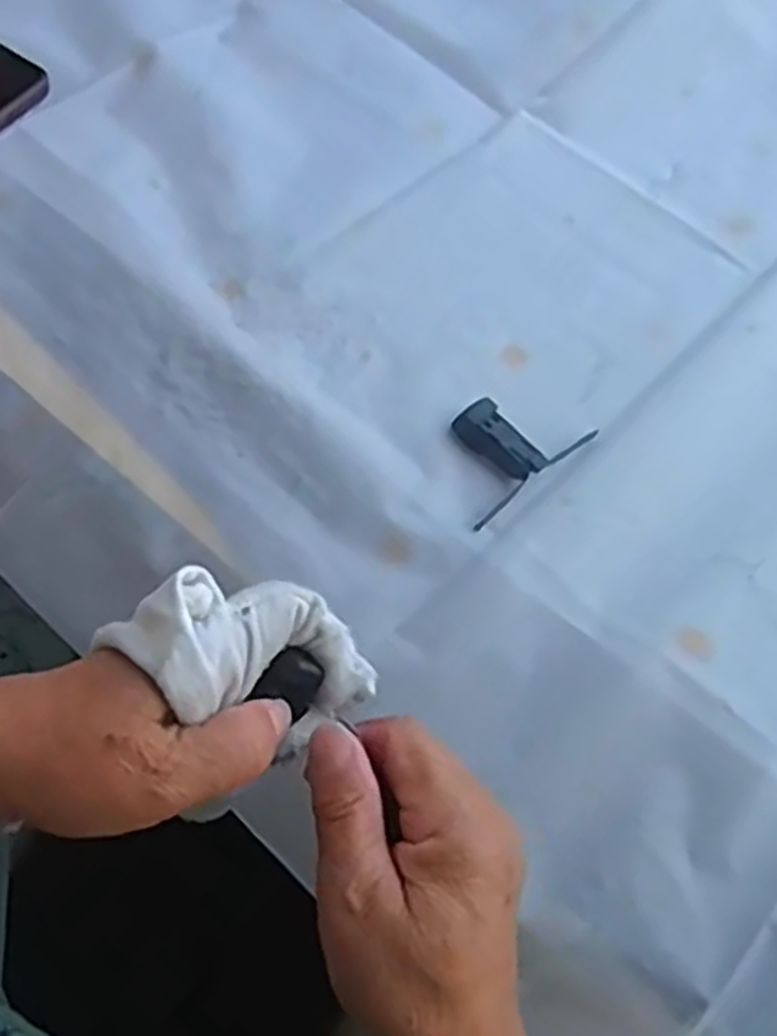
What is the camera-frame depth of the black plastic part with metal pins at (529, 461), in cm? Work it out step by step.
Opposite edges: (471, 528), (596, 429)
Physical size across the line of sight ≈ 7.8 cm
Size in the image = √((596 − 471)² + (528 − 429)²) = 159 px
Focal length ≈ 920 px
Distance = focal length × physical size / size in the image = 920 × 7.8 / 159 = 45.1 cm
